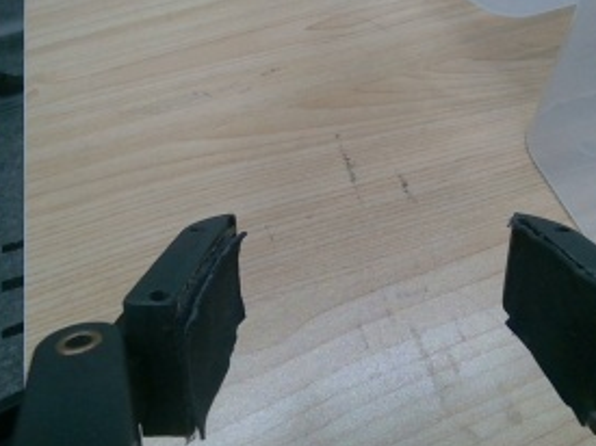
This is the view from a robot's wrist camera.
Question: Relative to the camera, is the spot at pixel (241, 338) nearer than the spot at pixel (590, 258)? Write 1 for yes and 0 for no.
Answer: 0

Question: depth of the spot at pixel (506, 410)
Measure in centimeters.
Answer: 15.9 cm

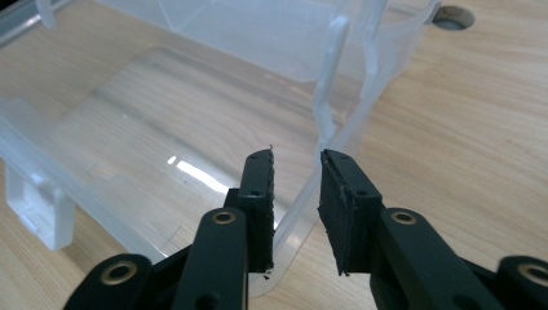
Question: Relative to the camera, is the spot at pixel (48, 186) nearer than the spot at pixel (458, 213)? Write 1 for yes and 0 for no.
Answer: 1

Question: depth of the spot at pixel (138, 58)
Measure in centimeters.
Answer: 36.2 cm

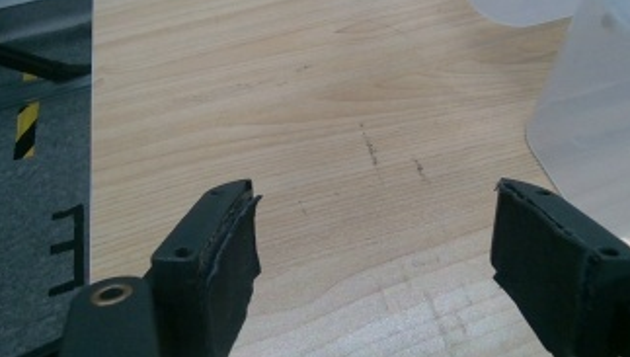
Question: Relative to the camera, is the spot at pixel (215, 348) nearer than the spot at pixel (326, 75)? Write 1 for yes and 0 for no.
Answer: 1

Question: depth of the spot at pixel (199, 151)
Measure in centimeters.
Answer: 23.8 cm

